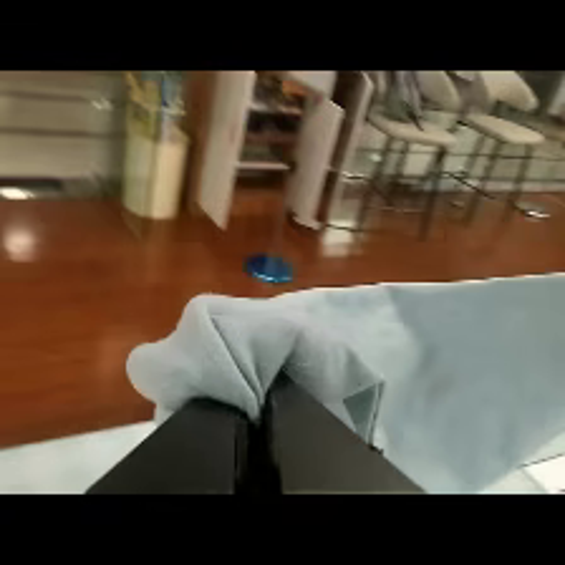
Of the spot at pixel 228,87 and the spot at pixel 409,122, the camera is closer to the spot at pixel 228,87.
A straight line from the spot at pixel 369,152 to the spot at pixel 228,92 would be 1.20 m long.
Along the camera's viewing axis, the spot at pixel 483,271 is 3.13 m out.
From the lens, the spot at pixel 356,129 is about 2.88 m away.
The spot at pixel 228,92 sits 2.34 m from the camera.
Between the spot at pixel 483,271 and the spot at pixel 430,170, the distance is 0.80 m.
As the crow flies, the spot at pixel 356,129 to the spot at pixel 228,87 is 0.80 m.
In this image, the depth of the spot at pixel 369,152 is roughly 3.31 m.
